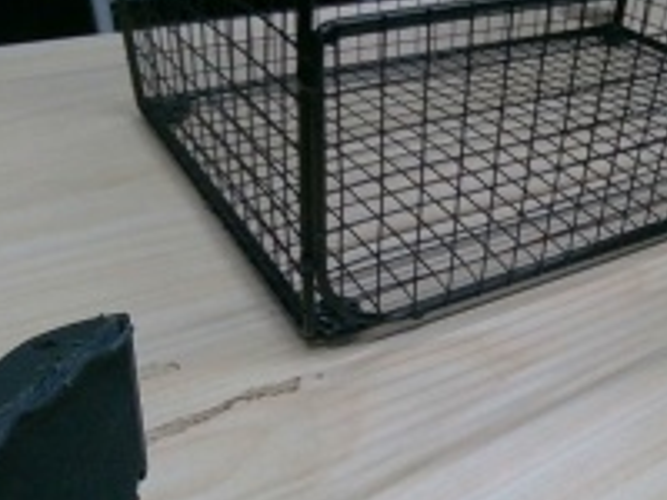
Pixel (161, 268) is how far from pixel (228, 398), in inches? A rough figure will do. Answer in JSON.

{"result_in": 3}

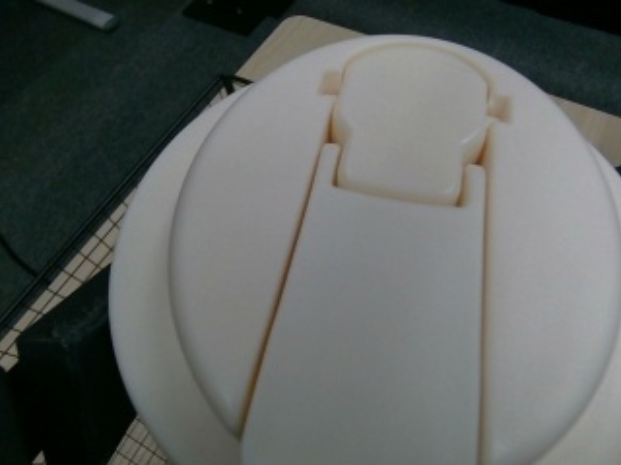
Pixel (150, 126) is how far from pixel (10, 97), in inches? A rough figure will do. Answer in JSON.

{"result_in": 21}

